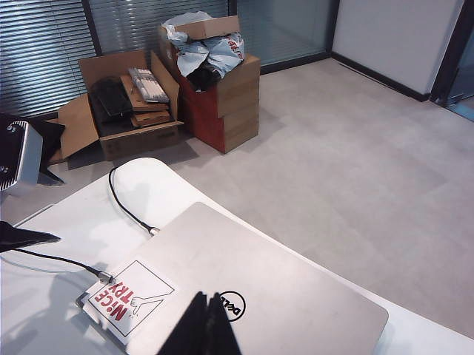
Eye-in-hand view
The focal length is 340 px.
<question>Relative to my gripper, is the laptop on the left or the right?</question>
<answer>Pretty sure it's right.</answer>
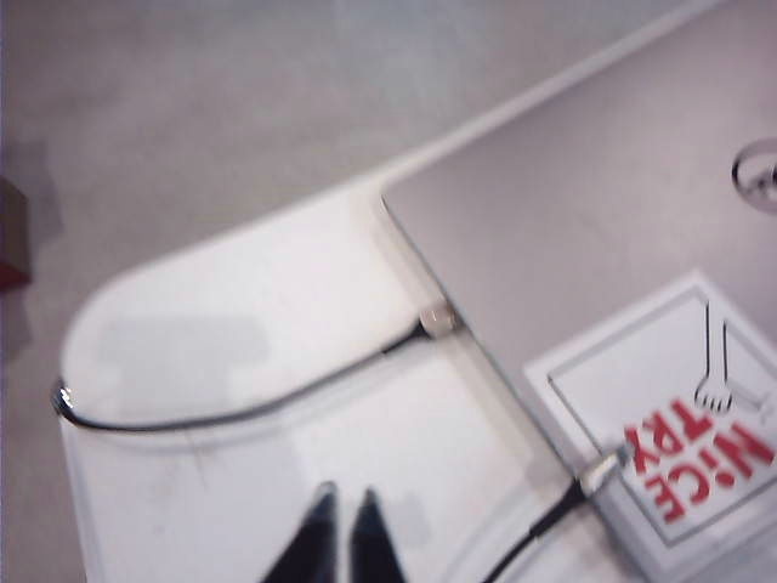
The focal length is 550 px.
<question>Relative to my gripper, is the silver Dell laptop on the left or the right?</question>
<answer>Pretty sure it's right.</answer>
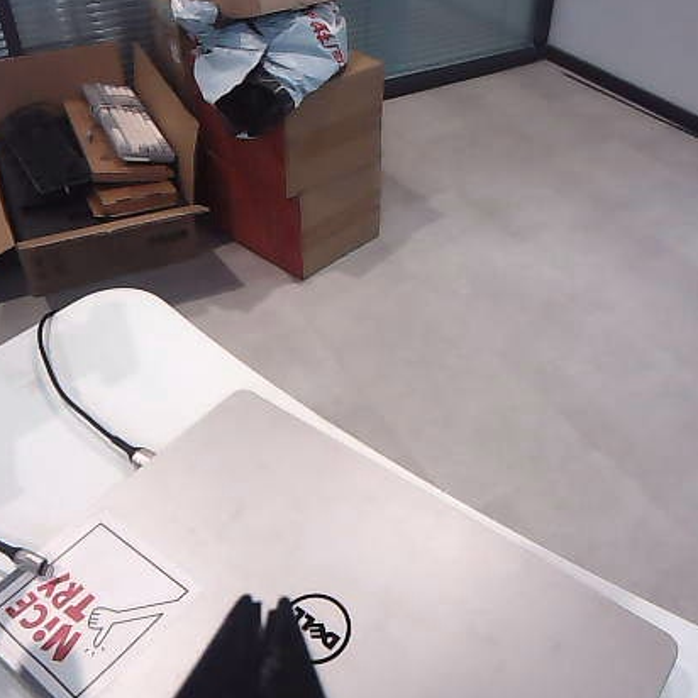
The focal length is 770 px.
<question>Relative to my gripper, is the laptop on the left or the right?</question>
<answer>Pretty sure it's right.</answer>
